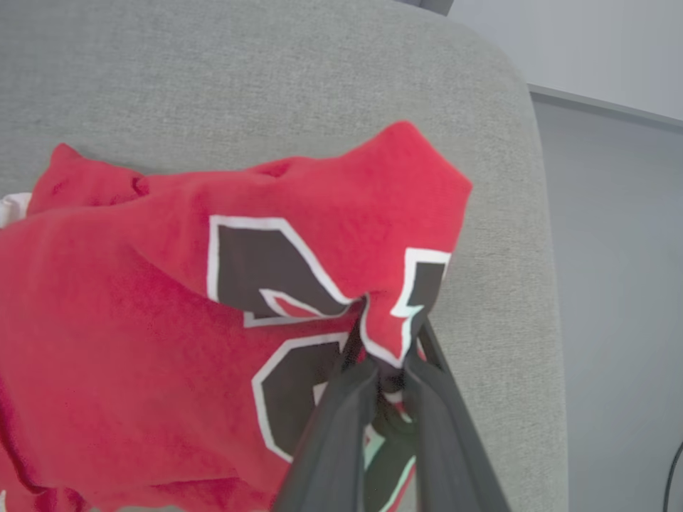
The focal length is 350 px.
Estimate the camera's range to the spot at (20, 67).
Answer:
203mm
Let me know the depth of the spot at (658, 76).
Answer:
573mm
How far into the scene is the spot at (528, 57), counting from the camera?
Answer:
556mm
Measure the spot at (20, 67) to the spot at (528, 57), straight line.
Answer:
628mm
